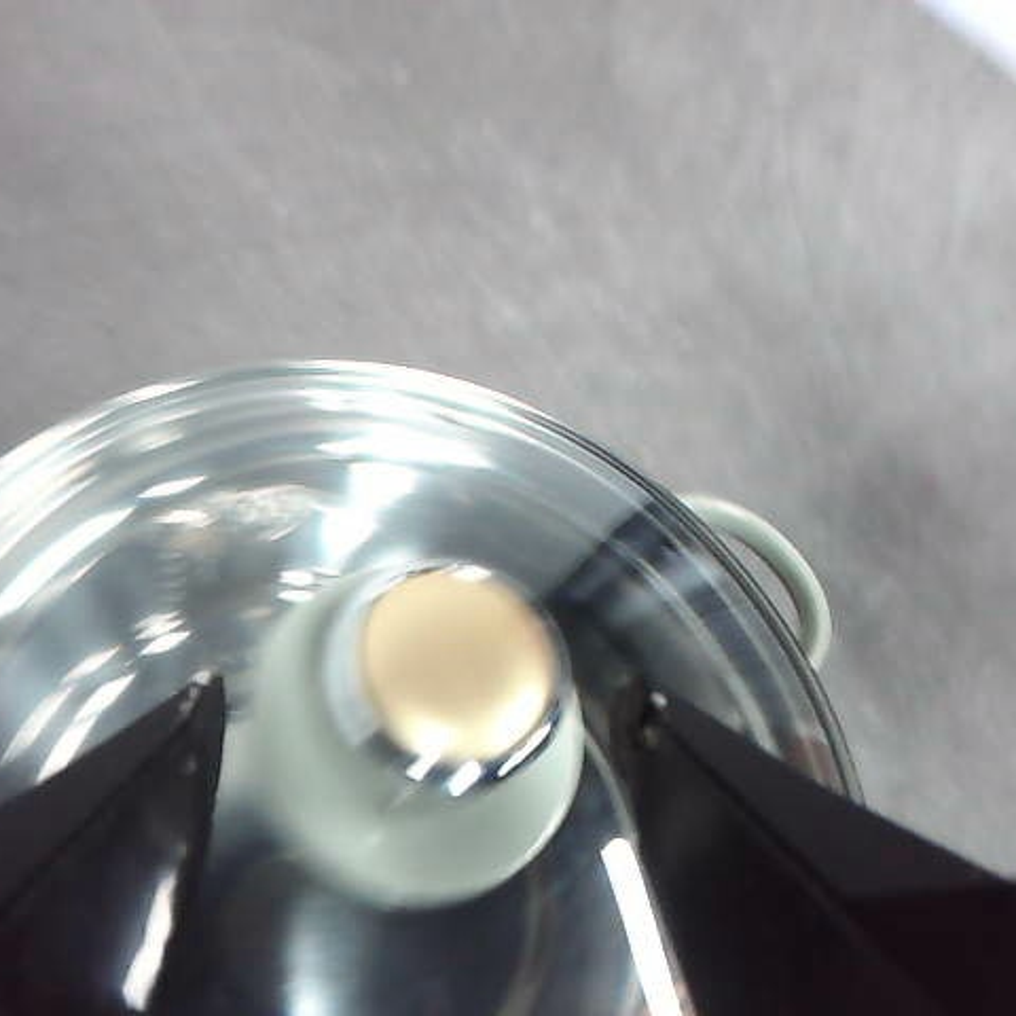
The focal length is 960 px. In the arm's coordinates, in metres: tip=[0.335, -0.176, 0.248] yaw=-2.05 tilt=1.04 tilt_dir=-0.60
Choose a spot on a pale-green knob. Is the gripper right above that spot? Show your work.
Pale-green knob: pixel (441, 731)
Spot straight below the gripper: (358, 855)
Gap right in the image ≈ 0.011 m
Gap up in the image ≈ 0.014 m
Image right, in the arm's axes = (cos(yaw), sin(yaw)) = (cos(-2.05), sin(-2.05)) = (-0.461, -0.887)
Image up, in the arm's axes = (-sin(yaw), cos(yaw)) = (0.887, -0.461)
Move = gap right · image right + gap up · image up = 0.011 · (-0.461, -0.887) + 0.014 · (0.887, -0.461) = (0.007, -0.016) m
Target = tip + move = (0.335, -0.176) + (0.007, -0.016) = (0.342, -0.192) m
Length of the move = √(0.007² + (-0.016)²) = 0.017 m
Lined up (within 0.02 m)? 0.017 < 0.02, so yes
